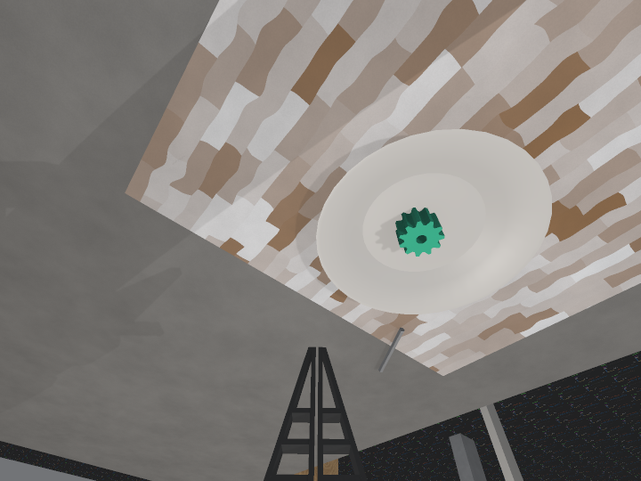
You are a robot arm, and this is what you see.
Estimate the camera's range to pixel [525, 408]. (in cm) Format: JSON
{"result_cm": 202.8}
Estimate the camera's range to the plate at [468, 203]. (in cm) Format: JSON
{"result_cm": 23.8}
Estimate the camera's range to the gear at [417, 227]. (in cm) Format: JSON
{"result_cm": 23.0}
